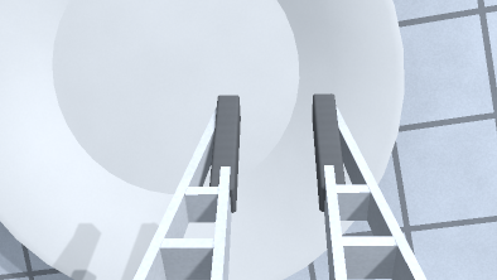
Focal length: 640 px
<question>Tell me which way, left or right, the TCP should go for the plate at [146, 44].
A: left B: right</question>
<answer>A: left</answer>
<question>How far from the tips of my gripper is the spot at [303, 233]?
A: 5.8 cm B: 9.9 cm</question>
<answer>B: 9.9 cm</answer>
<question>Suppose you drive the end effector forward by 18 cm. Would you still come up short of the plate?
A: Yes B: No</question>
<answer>B: No</answer>
